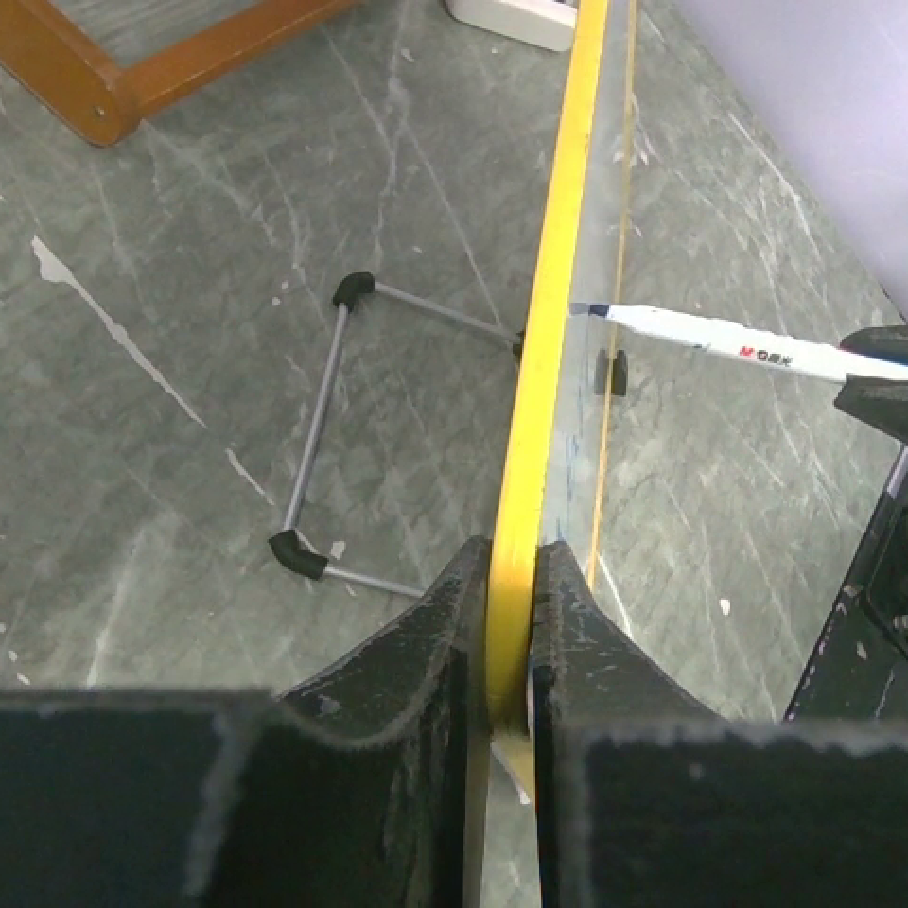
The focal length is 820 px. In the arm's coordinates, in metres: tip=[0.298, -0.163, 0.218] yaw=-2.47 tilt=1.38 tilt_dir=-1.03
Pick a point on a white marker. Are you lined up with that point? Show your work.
White marker: at (806, 358)
Spot straight below the gripper: (216, 704)
Gap right in the image: about 0.089 m
Gap up in the image: about 0.075 m
Image right, in the arm's axes = (cos(yaw), sin(yaw)) = (cos(-2.47), sin(-2.47)) = (-0.783, -0.622)
Image up, in the arm's axes = (-sin(yaw), cos(yaw)) = (0.622, -0.783)
Move = gap right * image right + gap up * image up = 0.089 * (-0.783, -0.622) + 0.075 * (0.622, -0.783) = (-0.023, -0.114) m
Target = tip + move = (0.298, -0.163) + (-0.023, -0.114) = (0.275, -0.277) m
Length of the move = sqrt((-0.023)^2 + (-0.114)^2) = 0.116 m
Lined up (within 0.02 m)? 0.116 >= 0.02, so no
